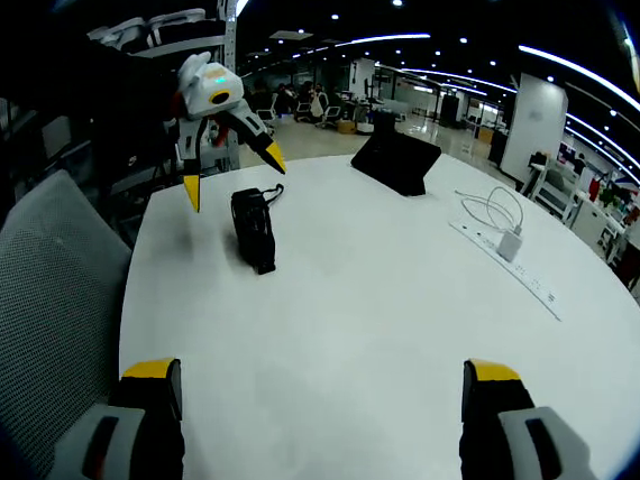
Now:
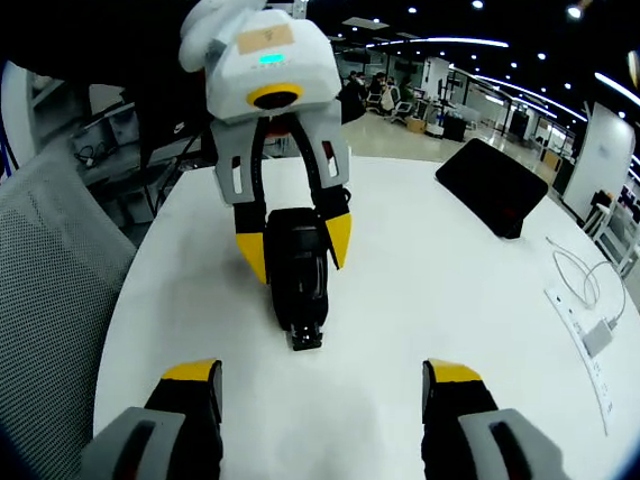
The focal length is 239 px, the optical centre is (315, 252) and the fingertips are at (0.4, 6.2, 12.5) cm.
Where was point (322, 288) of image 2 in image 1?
[269, 229]
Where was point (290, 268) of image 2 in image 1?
[248, 217]
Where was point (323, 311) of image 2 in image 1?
[272, 245]
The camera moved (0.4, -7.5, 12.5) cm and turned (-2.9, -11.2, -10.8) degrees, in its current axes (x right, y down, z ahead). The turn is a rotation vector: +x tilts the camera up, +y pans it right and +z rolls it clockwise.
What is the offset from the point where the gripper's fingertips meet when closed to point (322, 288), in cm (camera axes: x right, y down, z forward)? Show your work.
Same point in image 1: (269, 229)
Lens distortion: small
Corrected for the turn = (269, 229) rotated by (2.9, 11.2, 10.8) degrees = (322, 213)
Disparity in y = 213 − 288 = -75 px
Pixels from centre = 213 − 252 = -39 px
Depth = (focal length × move down − pixels from centre × move ahead) ÷ disparity = (239 × (-7.5) − (-39) × 12.5) ÷ (-75) = (-1792.5 − (-487.5)) ÷ (-75) = -1305 ÷ (-75) = 17.4 cm
Right of the camera = (x − centre x) × depth ÷ focal length = (322 − 315) × 17.4 ÷ 239 = 0.5 cm
Down from the camera = (y − centre y) × depth ÷ focal length = (288 − 252) × 17.4 ÷ 239 = 2.6 cm
Offset = (right, down, depth) − fingertips = (0.5, 2.6, 17.4) − (0.4, 6.2, 12.5) = (0.1, -3.6, 4.9) cm
Would the fingertips close on that exact spot? no
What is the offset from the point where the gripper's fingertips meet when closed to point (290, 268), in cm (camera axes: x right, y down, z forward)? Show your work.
Same point in image 1: (248, 217)
Lens distortion: small
Corrected for the turn = (248, 217) rotated by (2.9, 11.2, 10.8) degrees = (304, 199)
Disparity in y = 199 − 268 = -69 px
Pixels from centre = 199 − 252 = -53 px
Depth = (focal length × move down − pixels from centre × move ahead) ÷ disparity = (239 × (-7.5) − (-53) × 12.5) ÷ (-69) = (-1792.5 − (-662.5)) ÷ (-69) = -1130 ÷ (-69) = 16.4 cm
Right of the camera = (x − centre x) × depth ÷ focal length = (290 − 315) × 16.4 ÷ 239 = -1.7 cm
Down from the camera = (y − centre y) × depth ÷ focal length = (268 − 252) × 16.4 ÷ 239 = 1.1 cm
Offset = (right, down, depth) − fingertips = (-1.7, 1.1, 16.4) − (0.4, 6.2, 12.5) = (-2.1, -5.1, 3.9) cm
Would the fingertips close on that exact spot? no
